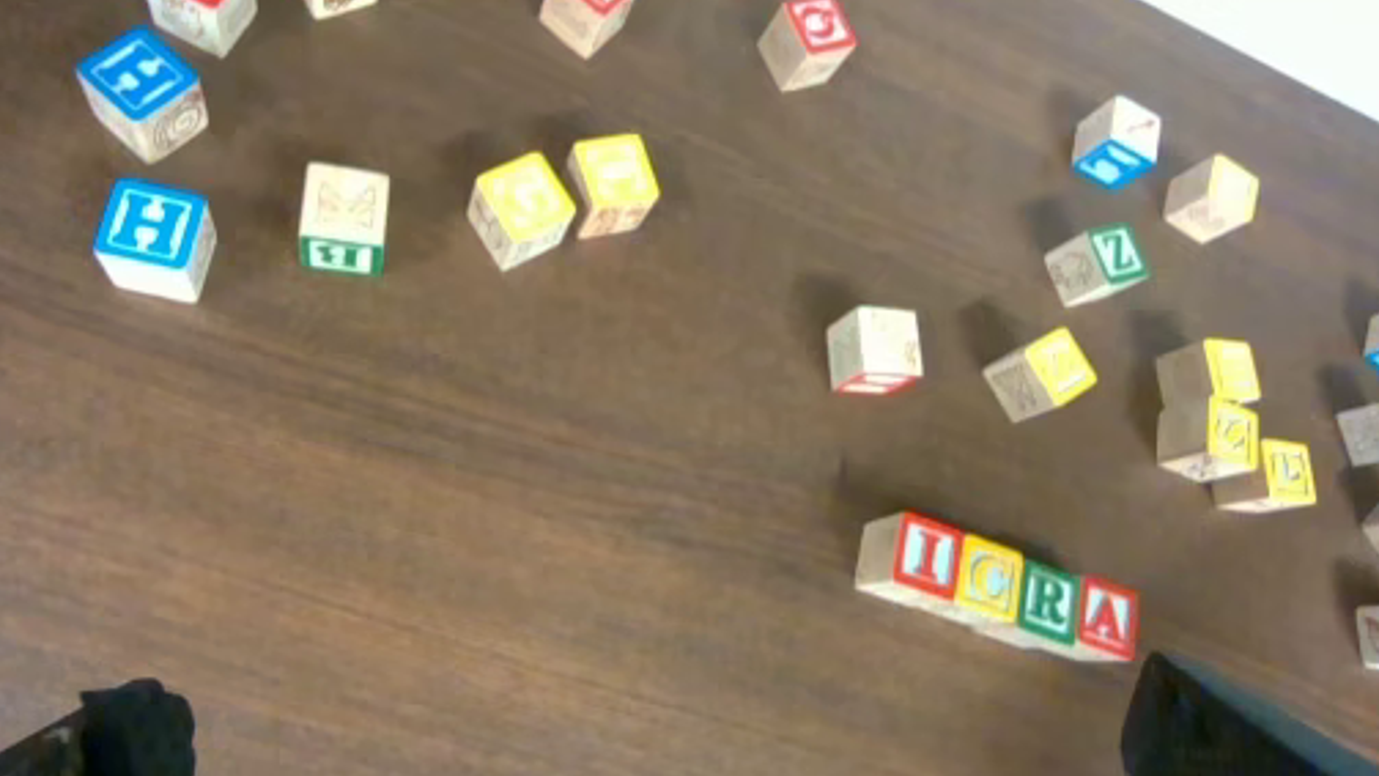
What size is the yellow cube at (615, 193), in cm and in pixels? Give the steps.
Physical size ≈ 4.0 cm
Endpoints: (606, 137), (622, 231)
Apparent size = sqrt((622 - 606)^2 + (231 - 137)^2) = 95 px
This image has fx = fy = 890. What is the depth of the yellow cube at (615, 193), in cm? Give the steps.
Depth = focal length * physical size / apparent size = 890 * 4.0 / 95 = 37.5 cm
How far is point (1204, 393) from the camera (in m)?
0.44
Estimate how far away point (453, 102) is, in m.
0.39
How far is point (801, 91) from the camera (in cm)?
45.0
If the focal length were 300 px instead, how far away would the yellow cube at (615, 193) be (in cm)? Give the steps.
Depth = focal length * physical size / apparent size = 300 * 4.0 / 95 = 12.6 cm
